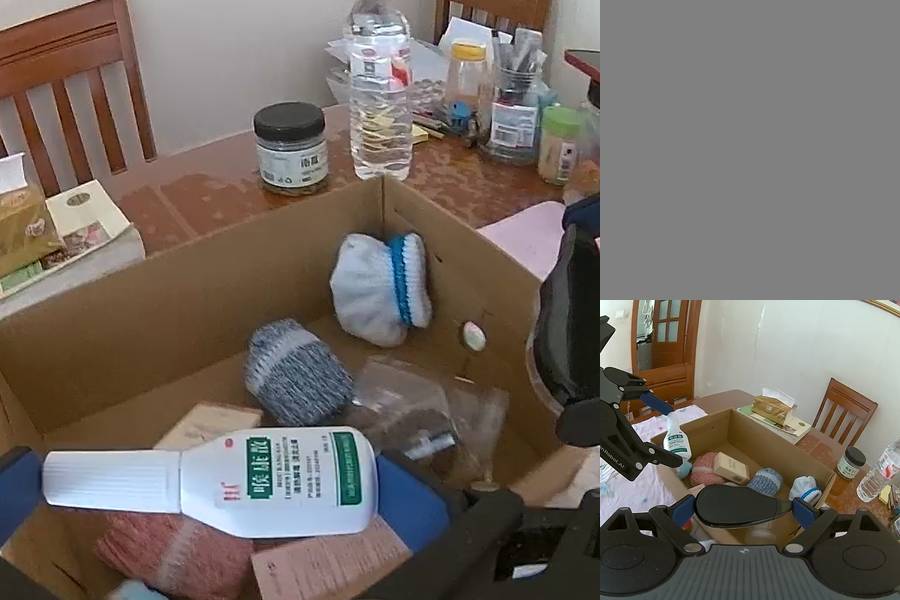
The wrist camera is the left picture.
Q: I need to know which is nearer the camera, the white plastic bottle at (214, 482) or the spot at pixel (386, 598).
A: The spot at pixel (386, 598).
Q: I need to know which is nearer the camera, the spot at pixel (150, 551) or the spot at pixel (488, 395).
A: The spot at pixel (150, 551).
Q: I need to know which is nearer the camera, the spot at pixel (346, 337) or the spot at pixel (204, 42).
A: The spot at pixel (346, 337).
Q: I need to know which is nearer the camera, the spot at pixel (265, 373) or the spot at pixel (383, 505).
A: The spot at pixel (383, 505).
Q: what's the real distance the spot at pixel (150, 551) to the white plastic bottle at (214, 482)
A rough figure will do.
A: ~0.15 metres.
